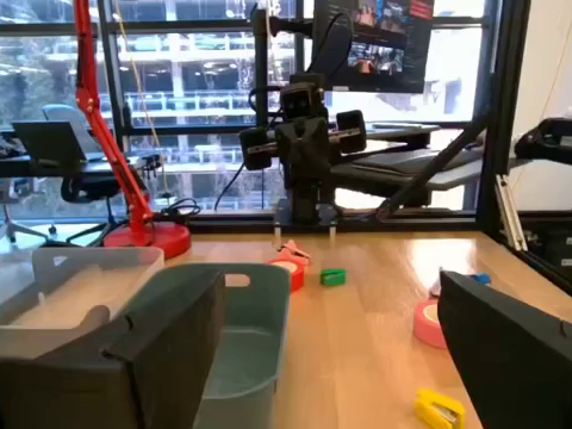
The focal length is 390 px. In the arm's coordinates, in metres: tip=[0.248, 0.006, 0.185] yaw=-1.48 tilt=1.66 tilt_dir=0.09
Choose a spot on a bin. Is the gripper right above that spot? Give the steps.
Bin: pixel (248, 346)
Going straight down, the gripper lands: below the image
Offset right in the image ≈ -0.058 m
Offset up in the image ≈ 0.261 m
Image right, in the arm's axes = (cos(yaw), sin(yaw)) = (cos(-1.48), sin(-1.48)) = (0.091, -0.996)
Image up, in the arm's axes = (-sin(yaw), cos(yaw)) = (0.996, 0.091)
Move = offset right × image right + offset up × image up = -0.058 × (0.091, -0.996) + 0.261 × (0.996, 0.091) = (0.255, 0.082) m
New position = tip + move = (0.248, 0.006) + (0.255, 0.082) = (0.503, 0.088) m
Length of the move = √(0.255² + 0.082²) = 0.268 m
Lined up (within 0.02 m)? 0.268 ≥ 0.02, so no
